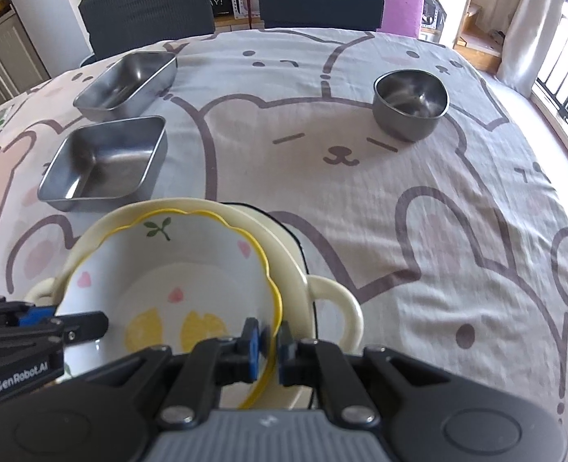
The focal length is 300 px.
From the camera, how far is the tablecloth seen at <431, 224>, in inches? 10.4
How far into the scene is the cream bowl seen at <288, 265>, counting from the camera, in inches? 6.0
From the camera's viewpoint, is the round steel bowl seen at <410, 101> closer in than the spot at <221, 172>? No.
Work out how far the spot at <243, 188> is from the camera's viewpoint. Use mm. 285
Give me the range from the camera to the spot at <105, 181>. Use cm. 29.6
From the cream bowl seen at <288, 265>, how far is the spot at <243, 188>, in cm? 15.0
